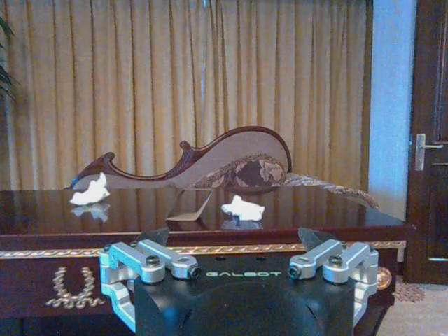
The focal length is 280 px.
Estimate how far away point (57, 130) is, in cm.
249.2
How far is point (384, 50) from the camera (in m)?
2.069
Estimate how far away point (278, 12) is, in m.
2.553
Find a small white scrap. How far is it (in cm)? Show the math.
Location: (245, 210)
Edge pixels: (230, 203), (261, 217)
Apparent span = √((261 − 230)² + (217 − 203)²) = 34 px
Physical span ≈ 6.9 cm
Distance = focal length × physical span / apparent span = 280 × 6.9 / 34 = 56.8 cm
